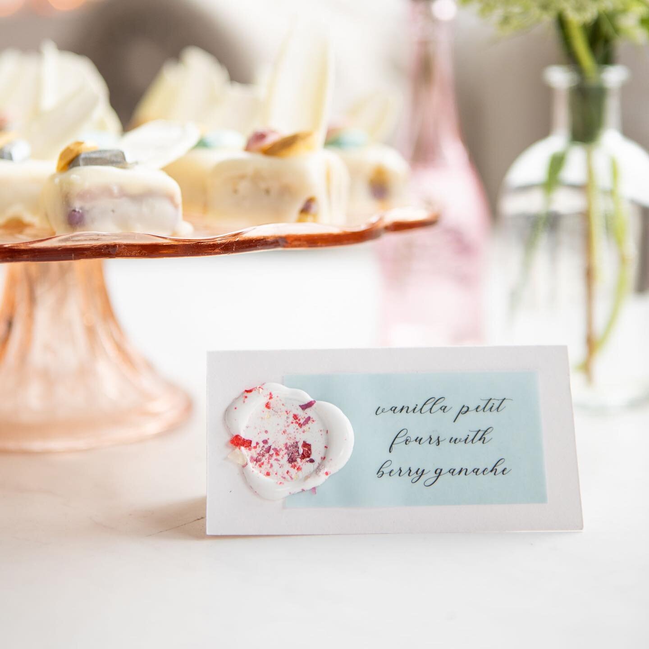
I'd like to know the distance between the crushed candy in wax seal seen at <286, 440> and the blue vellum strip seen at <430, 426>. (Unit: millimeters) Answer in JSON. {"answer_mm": 35}
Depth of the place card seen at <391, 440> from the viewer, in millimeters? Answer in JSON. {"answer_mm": 297}
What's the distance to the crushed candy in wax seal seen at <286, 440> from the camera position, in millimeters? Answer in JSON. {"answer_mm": 293}
